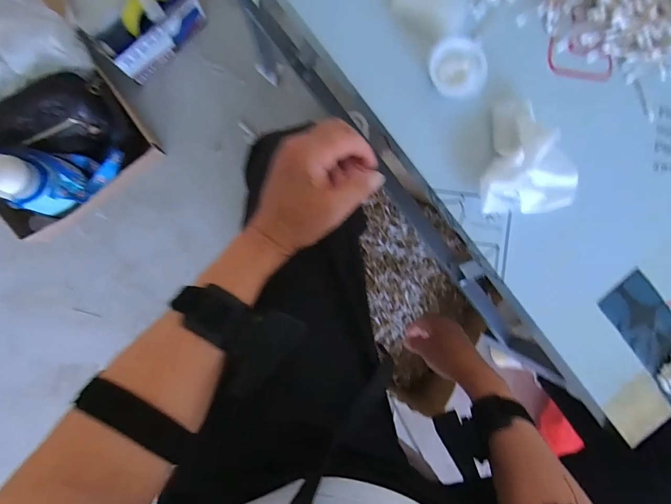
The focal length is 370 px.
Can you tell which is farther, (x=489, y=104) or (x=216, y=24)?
(x=216, y=24)

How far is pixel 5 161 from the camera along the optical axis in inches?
23.79

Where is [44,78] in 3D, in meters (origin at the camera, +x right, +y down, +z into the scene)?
(-0.522, -0.310, 0.668)

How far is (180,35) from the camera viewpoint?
30.81 inches

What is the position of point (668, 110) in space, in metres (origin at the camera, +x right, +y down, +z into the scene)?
(0.354, -0.150, 0.397)

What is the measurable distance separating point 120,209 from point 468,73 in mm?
752

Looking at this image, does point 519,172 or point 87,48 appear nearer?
point 519,172

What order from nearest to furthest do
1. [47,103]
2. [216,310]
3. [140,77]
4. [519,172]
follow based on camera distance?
[216,310]
[519,172]
[47,103]
[140,77]

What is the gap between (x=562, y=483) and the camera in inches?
11.68

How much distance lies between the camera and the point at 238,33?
83.0 cm

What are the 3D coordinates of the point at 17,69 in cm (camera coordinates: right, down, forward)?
(-54.8, -31.4, 64.2)

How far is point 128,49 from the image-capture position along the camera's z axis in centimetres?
71.7

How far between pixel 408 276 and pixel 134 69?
2.291ft

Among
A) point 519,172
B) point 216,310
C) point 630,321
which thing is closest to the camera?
point 216,310

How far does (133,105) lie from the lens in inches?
31.71

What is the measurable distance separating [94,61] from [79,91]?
9.5 centimetres

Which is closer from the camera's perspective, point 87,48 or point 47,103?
point 47,103

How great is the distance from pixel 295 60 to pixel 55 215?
54.4 cm

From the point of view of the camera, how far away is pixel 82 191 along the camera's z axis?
72.0cm

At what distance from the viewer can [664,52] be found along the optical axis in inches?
14.91

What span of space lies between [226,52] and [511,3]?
659 mm

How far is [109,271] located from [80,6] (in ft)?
1.75

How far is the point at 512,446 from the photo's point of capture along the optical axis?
350 millimetres
